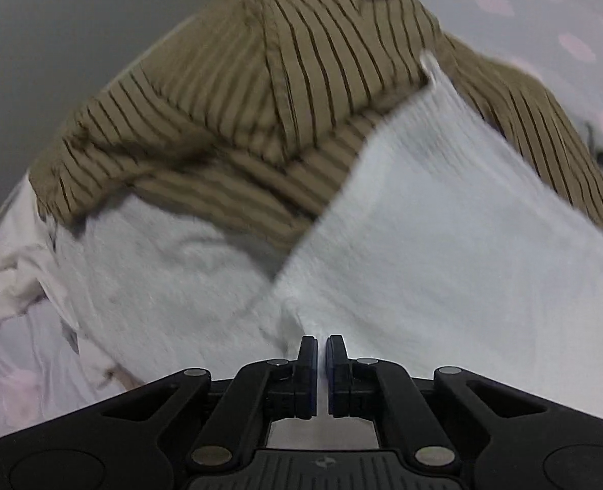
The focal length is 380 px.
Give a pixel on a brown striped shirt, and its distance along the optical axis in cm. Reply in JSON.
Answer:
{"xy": [271, 107], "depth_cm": 22.8}

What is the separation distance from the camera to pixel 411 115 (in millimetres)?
231

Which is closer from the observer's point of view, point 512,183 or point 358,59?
point 358,59

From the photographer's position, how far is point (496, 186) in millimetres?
268

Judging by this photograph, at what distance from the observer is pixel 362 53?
228 millimetres

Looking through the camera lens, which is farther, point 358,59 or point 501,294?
point 501,294

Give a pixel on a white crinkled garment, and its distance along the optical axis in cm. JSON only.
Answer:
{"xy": [449, 240], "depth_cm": 25.4}

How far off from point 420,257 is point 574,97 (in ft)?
1.208

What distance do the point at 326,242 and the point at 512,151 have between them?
0.595 feet

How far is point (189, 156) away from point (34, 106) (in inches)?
45.50

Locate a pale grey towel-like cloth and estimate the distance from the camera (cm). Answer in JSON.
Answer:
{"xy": [158, 271], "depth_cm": 27.6}

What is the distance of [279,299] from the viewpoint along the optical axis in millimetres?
237

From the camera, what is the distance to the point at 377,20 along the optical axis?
0.244m

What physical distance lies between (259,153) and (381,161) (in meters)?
0.078

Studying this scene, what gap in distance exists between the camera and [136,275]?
27.4 centimetres

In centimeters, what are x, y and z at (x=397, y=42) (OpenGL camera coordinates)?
(6.6, 14.5, -23.5)

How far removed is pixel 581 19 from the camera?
0.468 meters

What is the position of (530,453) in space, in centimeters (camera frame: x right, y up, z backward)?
(4.1, -3.8, -5.1)

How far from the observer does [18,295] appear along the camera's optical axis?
31.9 centimetres
